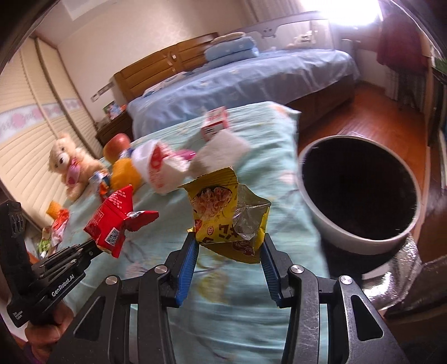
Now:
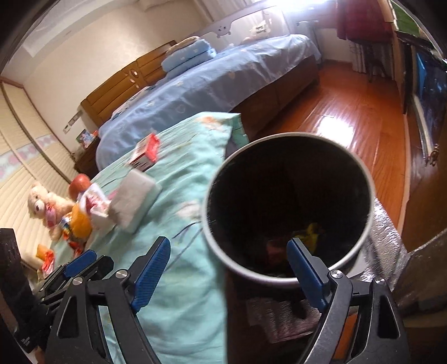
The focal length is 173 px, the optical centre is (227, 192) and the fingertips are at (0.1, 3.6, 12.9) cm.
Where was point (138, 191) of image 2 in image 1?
[234, 150]
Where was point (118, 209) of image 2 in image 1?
[208, 163]
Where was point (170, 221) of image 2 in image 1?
[272, 184]
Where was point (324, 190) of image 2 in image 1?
[373, 191]
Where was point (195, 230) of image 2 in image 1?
[299, 195]
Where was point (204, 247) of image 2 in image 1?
[308, 212]
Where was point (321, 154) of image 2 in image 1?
[378, 159]
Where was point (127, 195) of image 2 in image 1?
[219, 152]
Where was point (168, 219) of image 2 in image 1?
[270, 183]
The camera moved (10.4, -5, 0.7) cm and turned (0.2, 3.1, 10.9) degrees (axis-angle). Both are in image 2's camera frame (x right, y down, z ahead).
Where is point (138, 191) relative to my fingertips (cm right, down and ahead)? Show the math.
Same point in image 1: (234, 150)
Lens distortion: too large to triangulate
Estimated depth ≈ 20.6 cm
Right of the camera ≈ -11.6 cm
Down from the camera ≈ -0.1 cm
From the fingertips = (right, down, depth) - fingertips = (-11.6, -0.1, 20.6) - (0.1, 3.6, 12.9) = (-11.7, -3.7, 7.7) cm
Between the fingers? no
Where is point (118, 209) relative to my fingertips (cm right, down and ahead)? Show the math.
Same point in image 1: (208, 163)
Lens distortion: too large to triangulate
Estimated depth ≈ 19.5 cm
Right of the camera ≈ -14.4 cm
Down from the camera ≈ 2.3 cm
From the fingertips = (right, down, depth) - fingertips = (-14.4, 2.3, 19.5) - (0.1, 3.6, 12.9) = (-14.5, -1.3, 6.6) cm
Between the fingers? no
